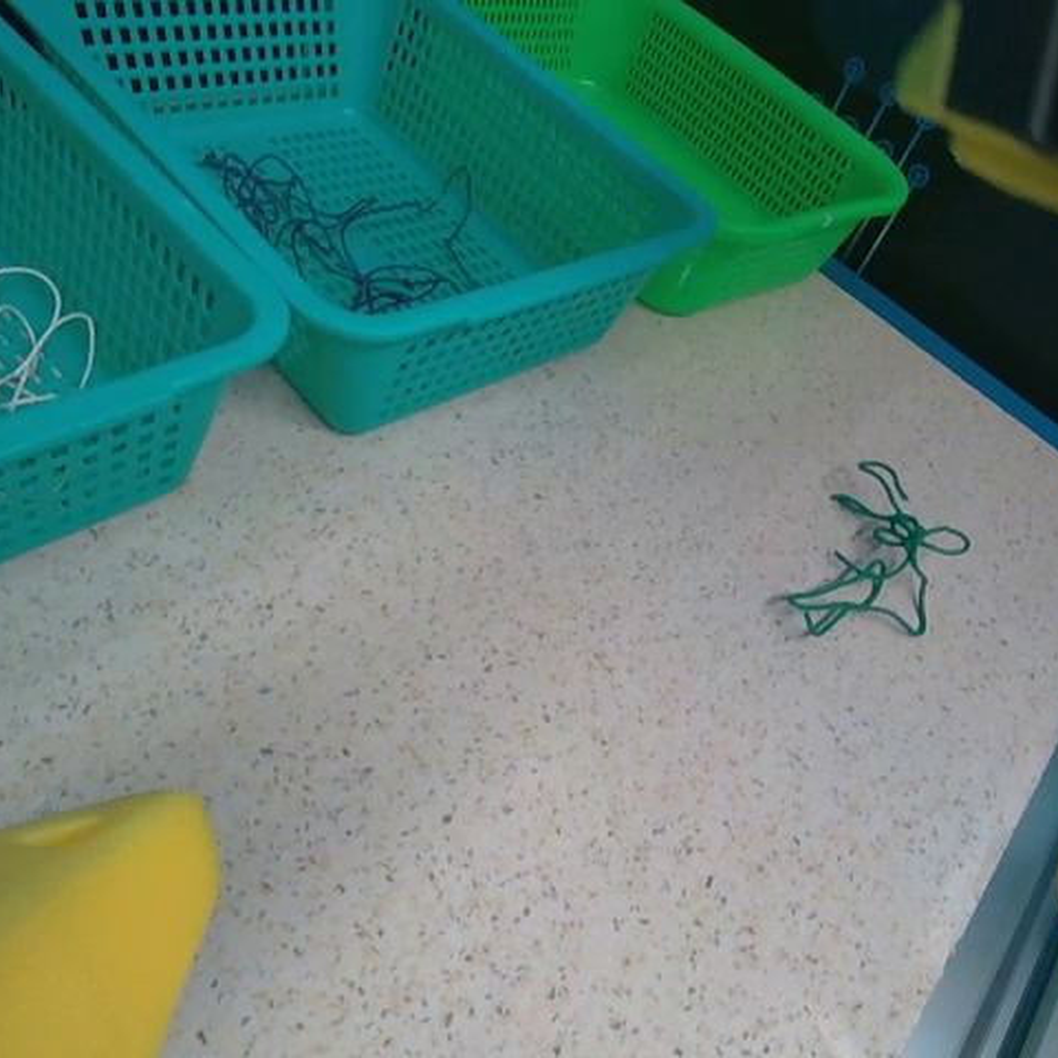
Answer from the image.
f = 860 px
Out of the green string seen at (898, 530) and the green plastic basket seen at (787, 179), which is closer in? the green string
